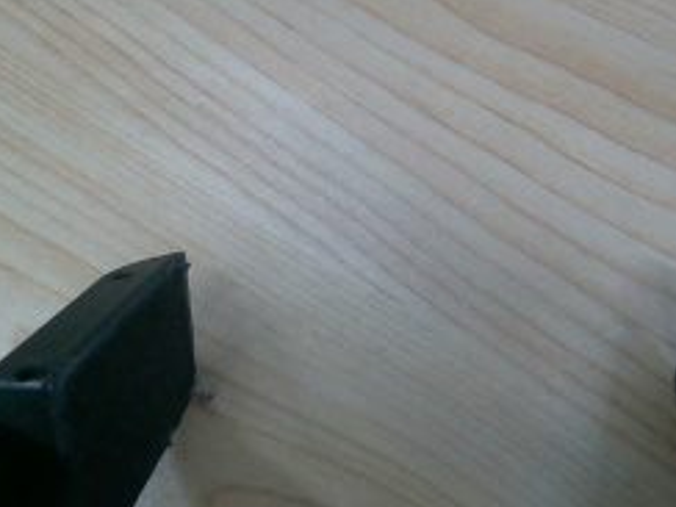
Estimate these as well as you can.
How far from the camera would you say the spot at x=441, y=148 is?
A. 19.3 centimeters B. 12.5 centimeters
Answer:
B
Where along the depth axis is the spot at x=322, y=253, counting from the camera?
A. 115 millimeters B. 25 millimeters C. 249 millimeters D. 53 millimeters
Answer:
A
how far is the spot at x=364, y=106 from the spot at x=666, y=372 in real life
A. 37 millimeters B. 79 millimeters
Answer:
B
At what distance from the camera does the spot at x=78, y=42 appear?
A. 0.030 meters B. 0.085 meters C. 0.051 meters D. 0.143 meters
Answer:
D
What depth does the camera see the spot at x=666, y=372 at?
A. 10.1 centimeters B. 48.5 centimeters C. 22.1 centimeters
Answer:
A
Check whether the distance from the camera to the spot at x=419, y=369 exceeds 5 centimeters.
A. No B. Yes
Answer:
B
